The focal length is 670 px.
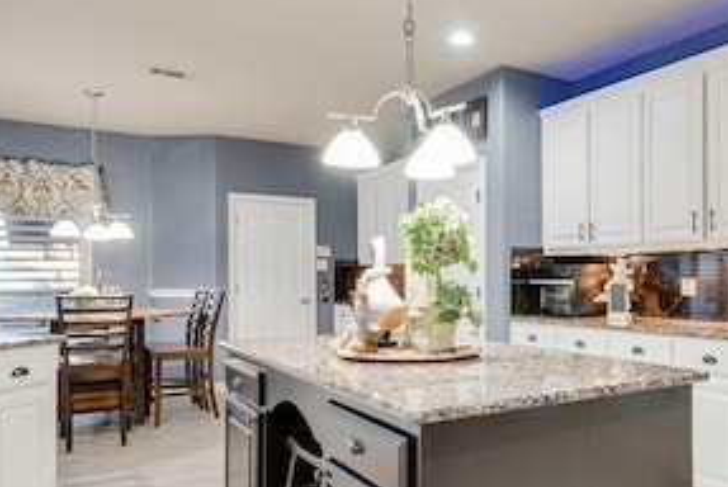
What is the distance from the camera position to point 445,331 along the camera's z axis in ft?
7.36

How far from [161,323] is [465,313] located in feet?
19.9

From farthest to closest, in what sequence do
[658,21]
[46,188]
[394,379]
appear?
[46,188], [658,21], [394,379]

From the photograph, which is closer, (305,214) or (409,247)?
(409,247)

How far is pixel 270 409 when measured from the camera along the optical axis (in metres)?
2.57

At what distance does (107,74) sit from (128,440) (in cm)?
264

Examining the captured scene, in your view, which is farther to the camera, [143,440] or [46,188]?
[46,188]

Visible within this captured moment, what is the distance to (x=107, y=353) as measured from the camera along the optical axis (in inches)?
207

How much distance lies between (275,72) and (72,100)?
2126mm

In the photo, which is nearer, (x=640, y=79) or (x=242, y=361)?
(x=242, y=361)

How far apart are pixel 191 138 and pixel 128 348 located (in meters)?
2.97

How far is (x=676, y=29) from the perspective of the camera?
3.89 m

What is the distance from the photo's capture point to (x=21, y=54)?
503cm

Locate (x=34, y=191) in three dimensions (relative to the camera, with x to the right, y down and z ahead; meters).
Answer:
(-2.98, -0.46, 7.13)

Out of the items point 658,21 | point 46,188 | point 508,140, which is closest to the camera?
point 658,21

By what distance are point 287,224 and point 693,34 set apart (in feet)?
16.0

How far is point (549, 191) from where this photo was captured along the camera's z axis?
459cm

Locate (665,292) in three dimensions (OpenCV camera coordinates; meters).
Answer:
(2.03, 0.33, 4.17)

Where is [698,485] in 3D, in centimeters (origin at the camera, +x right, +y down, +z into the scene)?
(173, 126, 314)

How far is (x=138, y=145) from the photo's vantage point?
7.62m

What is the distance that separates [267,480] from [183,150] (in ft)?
17.9

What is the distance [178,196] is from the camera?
756 centimetres

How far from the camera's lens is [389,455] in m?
1.51
